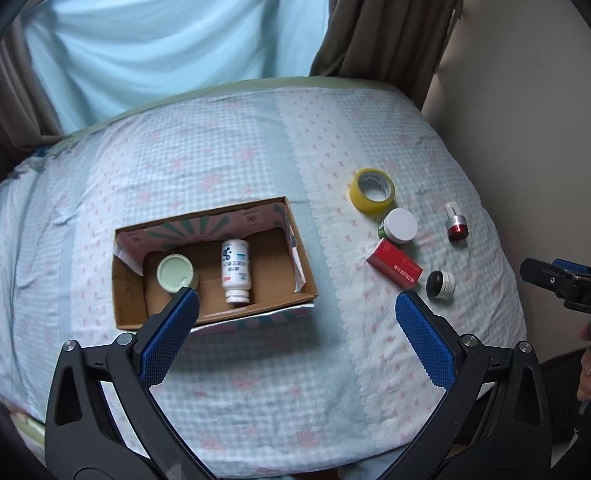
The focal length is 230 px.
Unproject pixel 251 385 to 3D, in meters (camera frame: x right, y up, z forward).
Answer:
(-0.075, -0.247, 0.335)

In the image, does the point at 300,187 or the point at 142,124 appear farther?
the point at 142,124

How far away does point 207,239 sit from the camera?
0.417 meters

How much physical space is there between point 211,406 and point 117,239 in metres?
0.328

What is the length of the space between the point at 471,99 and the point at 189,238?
0.976 metres

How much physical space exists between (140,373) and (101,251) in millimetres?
516

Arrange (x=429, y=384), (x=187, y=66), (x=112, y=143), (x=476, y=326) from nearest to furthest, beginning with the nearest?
(x=429, y=384) → (x=476, y=326) → (x=112, y=143) → (x=187, y=66)

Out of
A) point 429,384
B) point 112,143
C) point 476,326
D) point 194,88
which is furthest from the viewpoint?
point 194,88

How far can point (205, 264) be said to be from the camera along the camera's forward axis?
1.351 feet

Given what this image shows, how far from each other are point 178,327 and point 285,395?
0.330 meters

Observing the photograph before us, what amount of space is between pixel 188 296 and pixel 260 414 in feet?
1.122

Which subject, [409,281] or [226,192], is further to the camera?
[226,192]

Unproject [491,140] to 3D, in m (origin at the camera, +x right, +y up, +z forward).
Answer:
(0.670, 0.322, 0.528)

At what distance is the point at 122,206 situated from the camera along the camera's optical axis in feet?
1.453

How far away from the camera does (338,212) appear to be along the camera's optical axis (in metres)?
0.476

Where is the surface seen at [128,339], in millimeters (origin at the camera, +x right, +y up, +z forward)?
(-64, -40, 67)

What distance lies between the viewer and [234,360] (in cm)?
35.2

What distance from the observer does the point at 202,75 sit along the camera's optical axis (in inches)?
29.21

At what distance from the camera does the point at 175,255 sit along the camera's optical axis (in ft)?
1.221

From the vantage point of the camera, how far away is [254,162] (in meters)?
0.509

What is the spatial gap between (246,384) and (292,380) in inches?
3.07

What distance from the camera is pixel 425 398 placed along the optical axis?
319mm

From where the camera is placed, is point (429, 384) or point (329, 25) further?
point (329, 25)
